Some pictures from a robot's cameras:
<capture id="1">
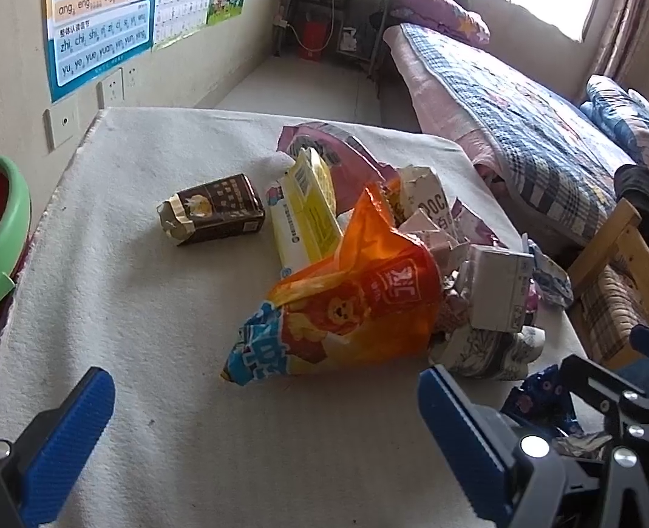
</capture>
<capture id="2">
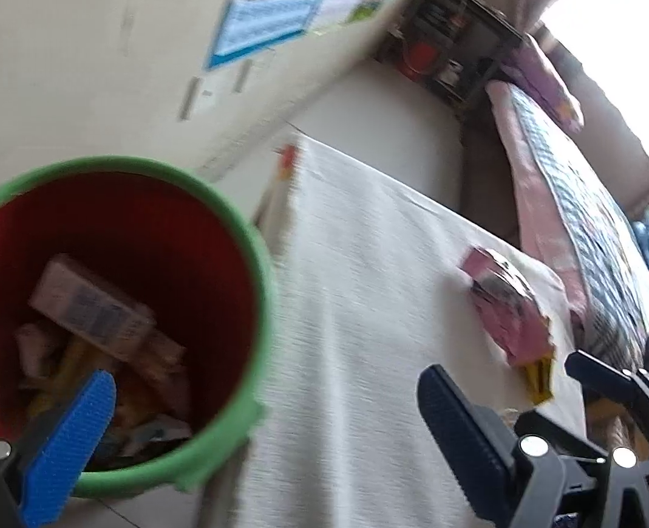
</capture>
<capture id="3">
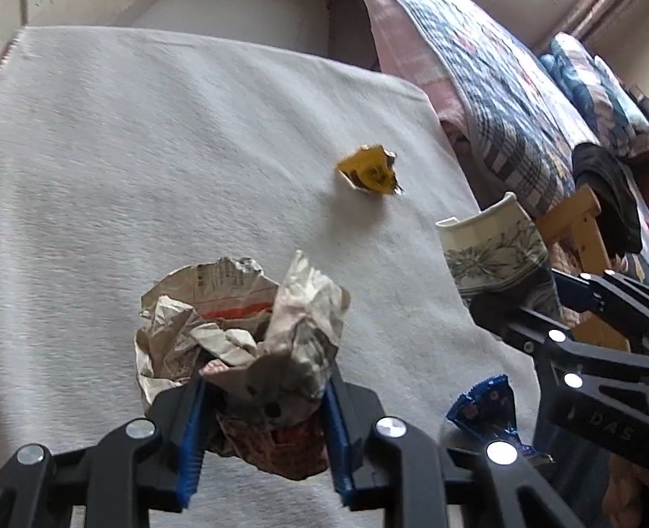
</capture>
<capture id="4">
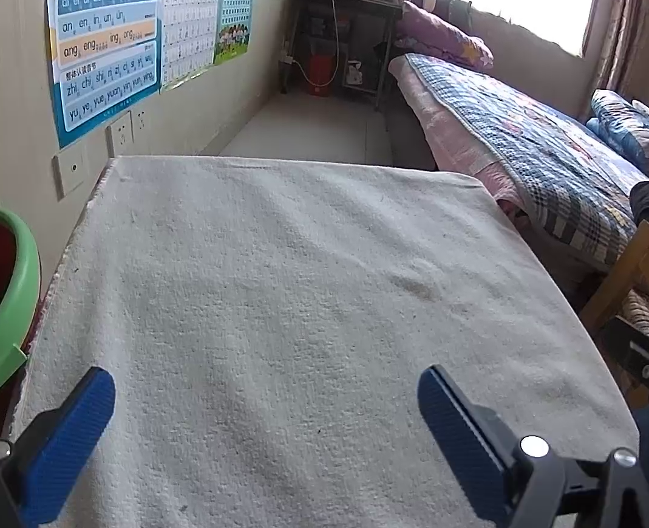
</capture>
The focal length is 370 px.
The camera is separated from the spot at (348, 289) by thirty-two centimetres.
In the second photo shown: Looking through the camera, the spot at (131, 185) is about twenty-seven centimetres away.
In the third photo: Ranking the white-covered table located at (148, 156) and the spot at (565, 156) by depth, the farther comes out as the spot at (565, 156).
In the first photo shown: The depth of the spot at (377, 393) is twenty-four centimetres.
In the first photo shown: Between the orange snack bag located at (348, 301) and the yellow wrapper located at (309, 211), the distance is ten centimetres.
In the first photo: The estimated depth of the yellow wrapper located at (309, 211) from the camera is twenty-nine centimetres.
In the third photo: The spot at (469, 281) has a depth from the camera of seventeen centimetres.
